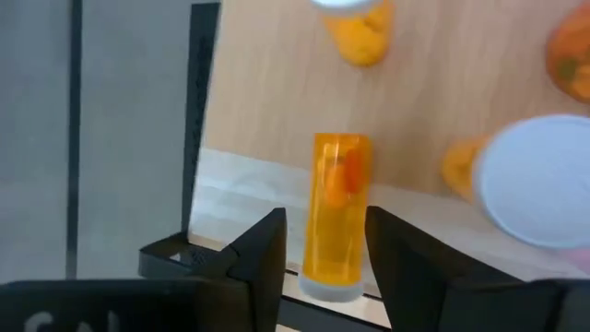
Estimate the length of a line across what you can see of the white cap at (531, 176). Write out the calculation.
Physical size ≈ 2.6 cm
Edges: (531, 119), (531, 243)
Apparent size = 243 − 119 = 124 px
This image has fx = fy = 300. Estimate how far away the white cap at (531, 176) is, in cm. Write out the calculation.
Distance = focal length × physical size / apparent size = 300 × 2.6 / 124 = 6.3 cm
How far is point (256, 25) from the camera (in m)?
0.137
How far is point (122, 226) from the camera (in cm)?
144.2
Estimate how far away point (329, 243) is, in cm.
10.7
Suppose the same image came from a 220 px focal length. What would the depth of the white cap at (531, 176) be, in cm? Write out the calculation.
Distance = focal length × physical size / apparent size = 220 × 2.6 / 124 = 4.6 cm
